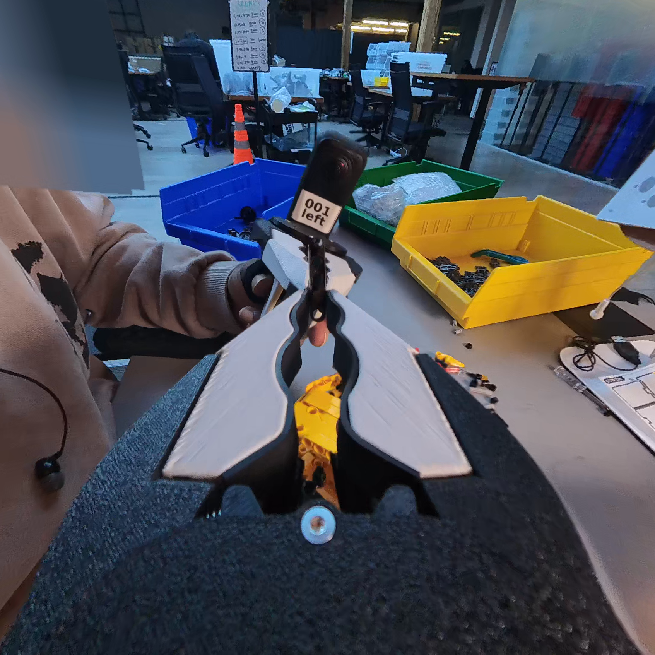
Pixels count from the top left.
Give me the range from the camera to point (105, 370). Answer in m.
0.336 m
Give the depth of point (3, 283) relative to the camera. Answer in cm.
20.1 cm
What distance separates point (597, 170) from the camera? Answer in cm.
391.9 cm
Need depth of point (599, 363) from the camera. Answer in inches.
15.0 in
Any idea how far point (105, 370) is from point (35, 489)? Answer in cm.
15.5 cm
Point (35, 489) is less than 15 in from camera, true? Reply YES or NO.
YES
